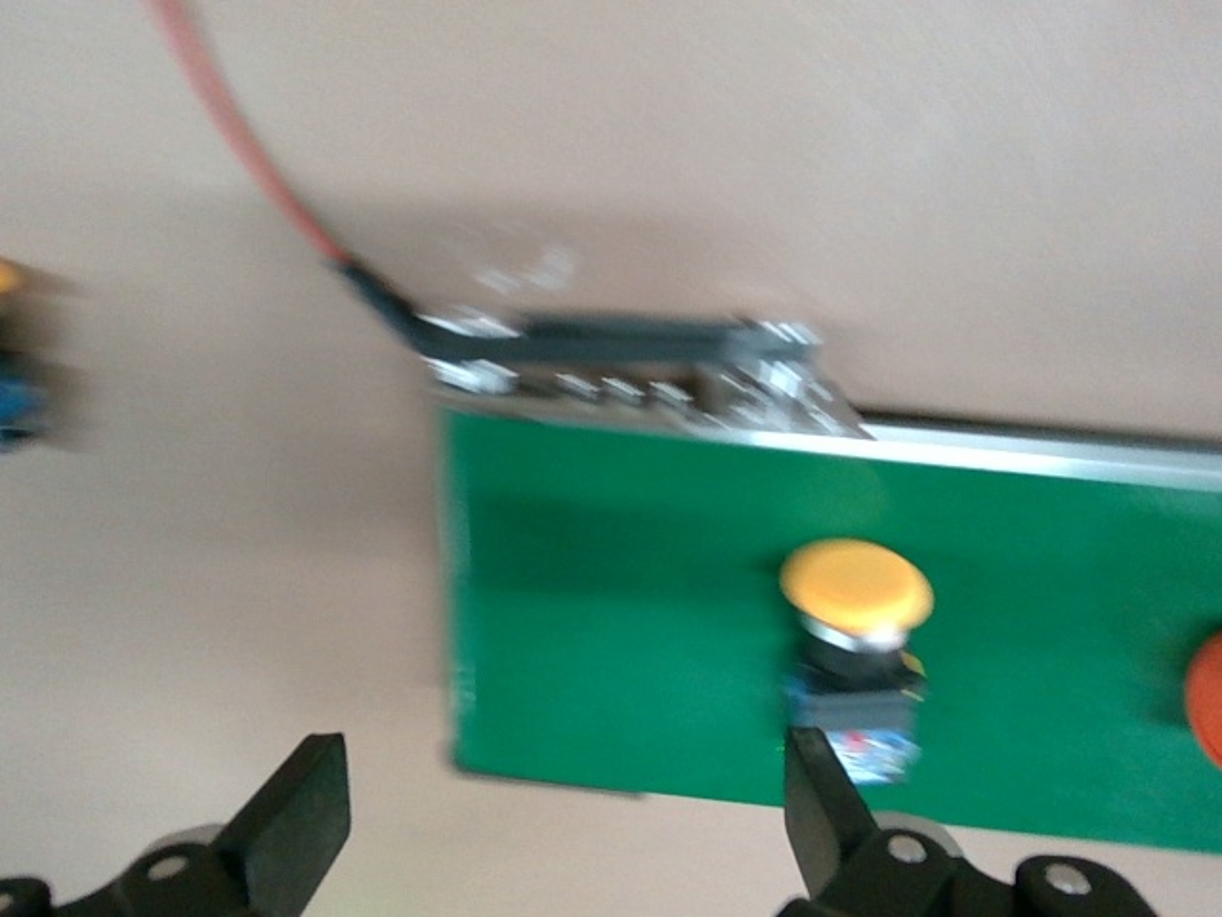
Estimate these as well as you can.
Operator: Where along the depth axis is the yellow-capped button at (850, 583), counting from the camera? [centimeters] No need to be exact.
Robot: 23 centimeters
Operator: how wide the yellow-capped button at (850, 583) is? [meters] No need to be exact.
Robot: 0.03 meters
